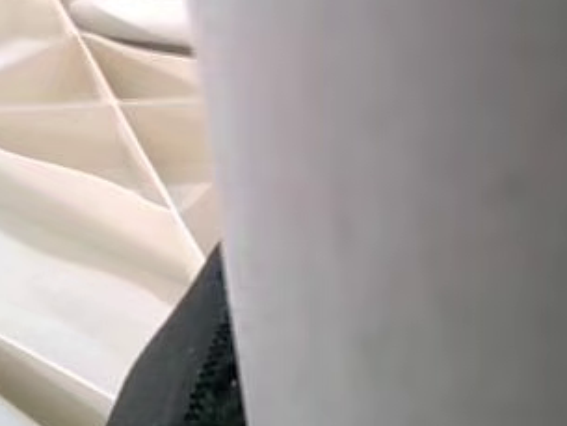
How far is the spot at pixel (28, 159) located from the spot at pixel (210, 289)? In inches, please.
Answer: 8.3 inches.
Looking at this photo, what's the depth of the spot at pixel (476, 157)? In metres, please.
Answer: 0.048 metres.
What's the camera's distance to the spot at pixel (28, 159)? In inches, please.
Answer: 10.8 inches.
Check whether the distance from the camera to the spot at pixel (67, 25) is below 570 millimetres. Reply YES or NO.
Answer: YES.
